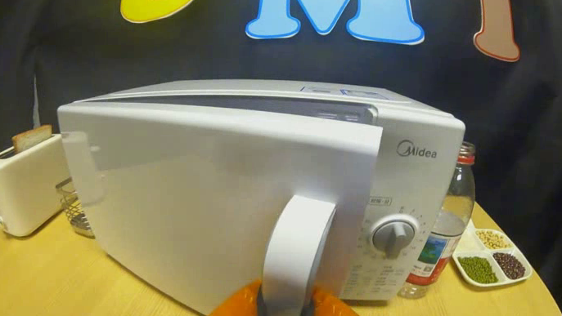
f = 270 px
farther from viewpoint the spot at pixel (264, 182) vs the spot at pixel (115, 300): The spot at pixel (115, 300)
the spot at pixel (359, 9) / the spot at pixel (115, 300) distance: 0.659 m
closer to viewer the spot at pixel (359, 9) vs the spot at pixel (389, 175): The spot at pixel (389, 175)
the spot at pixel (506, 160)/the spot at pixel (221, 172) closer to camera: The spot at pixel (221, 172)
est. distance the spot at pixel (221, 172) to the spot at pixel (290, 55): 0.444 m
viewer distance to the spot at pixel (290, 55): 0.494 m
